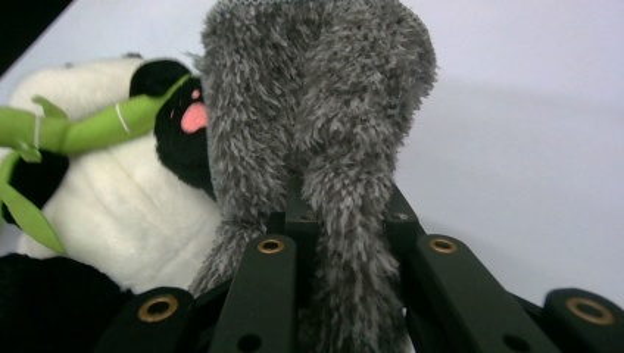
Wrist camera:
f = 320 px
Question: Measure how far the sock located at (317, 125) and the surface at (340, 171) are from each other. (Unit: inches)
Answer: 0.6 in

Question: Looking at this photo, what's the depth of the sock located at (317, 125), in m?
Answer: 0.087 m

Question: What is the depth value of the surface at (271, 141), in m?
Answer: 0.096 m

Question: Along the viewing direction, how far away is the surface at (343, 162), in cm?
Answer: 8.3 cm

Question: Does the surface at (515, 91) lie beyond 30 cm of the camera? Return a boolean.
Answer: false

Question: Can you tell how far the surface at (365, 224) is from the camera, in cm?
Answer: 7.6 cm

